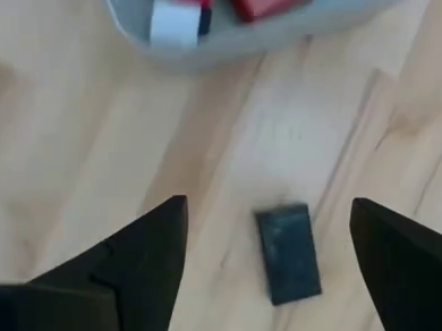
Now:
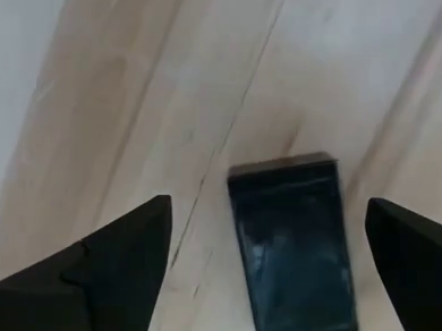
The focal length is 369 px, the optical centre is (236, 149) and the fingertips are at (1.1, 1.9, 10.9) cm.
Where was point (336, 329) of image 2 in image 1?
[311, 291]
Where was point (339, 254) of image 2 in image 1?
[311, 250]
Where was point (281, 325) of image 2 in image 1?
[283, 289]
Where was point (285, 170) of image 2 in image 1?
[281, 209]
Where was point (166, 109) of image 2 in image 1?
[222, 182]
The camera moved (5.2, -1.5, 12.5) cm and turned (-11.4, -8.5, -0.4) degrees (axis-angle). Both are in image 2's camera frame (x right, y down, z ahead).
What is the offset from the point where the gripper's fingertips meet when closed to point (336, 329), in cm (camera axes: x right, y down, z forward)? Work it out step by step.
Same point in image 1: (311, 291)
Lens distortion: small
Without the rotation = (311, 291) rotated by (11.4, 8.5, 0.4) degrees = (364, 216)
Parallax in y = 216 - 329 = -113 px
Pixels from centre = 216 - 149 = 67 px
Depth = (focal length * move down - pixels from centre * move ahead) / parallax = (369 * (-1.5) - 67 * 12.5) / (-113) = (-553.5 - 837.5) / (-113) = -1391 / (-113) = 12.3 cm
Right of the camera = (x - centre x) * depth / focal length = (336 - 236) * 12.3 / 369 = 3.3 cm
Down from the camera = (y - centre y) * depth / focal length = (329 - 149) * 12.3 / 369 = 6.0 cm
Offset = (right, down, depth) - fingertips = (3.3, 6.0, 12.3) - (1.1, 1.9, 10.9) = (2.2, 4.1, 1.4) cm
Between the fingers? no
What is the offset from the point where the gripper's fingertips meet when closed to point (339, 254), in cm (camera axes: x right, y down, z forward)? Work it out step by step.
Same point in image 1: (311, 250)
Lens distortion: small
Without the rotation = (311, 250) rotated by (11.4, 8.5, 0.4) degrees = (366, 177)
Parallax in y = 177 - 254 = -77 px
Pixels from centre = 177 - 149 = 28 px
Depth = (focal length * move down - pixels from centre * move ahead) / parallax = (369 * (-1.5) - 28 * 12.5) / (-77) = (-553.5 - 350) / (-77) = -903.5 / (-77) = 11.7 cm
Right of the camera = (x - centre x) * depth / focal length = (339 - 236) * 11.7 / 369 = 3.3 cm
Down from the camera = (y - centre y) * depth / focal length = (254 - 149) * 11.7 / 369 = 3.3 cm
Offset = (right, down, depth) - fingertips = (3.3, 3.3, 11.7) - (1.1, 1.9, 10.9) = (2.2, 1.4, 0.8) cm
Between the fingers? maybe
